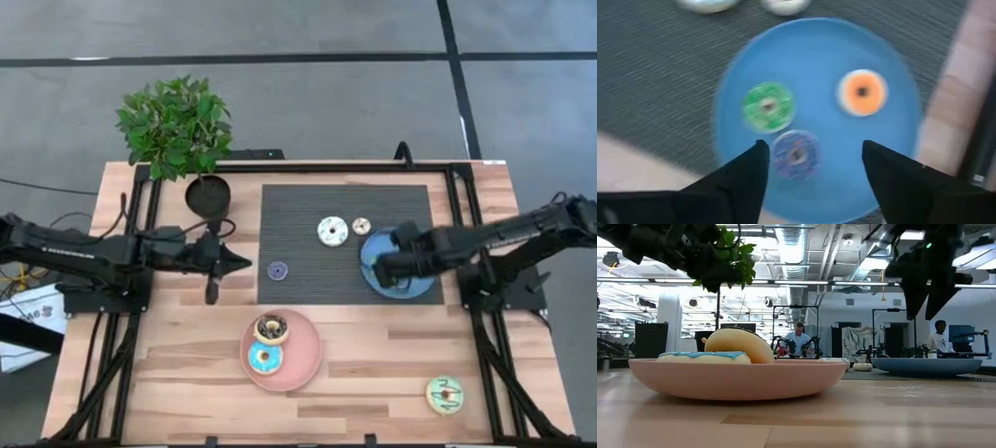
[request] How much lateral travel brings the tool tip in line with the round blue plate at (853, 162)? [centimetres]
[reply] right by 4.8 cm
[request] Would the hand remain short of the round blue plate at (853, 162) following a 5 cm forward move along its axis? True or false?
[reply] true
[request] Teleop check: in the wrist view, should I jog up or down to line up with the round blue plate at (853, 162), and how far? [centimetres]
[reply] down by 6.7 cm
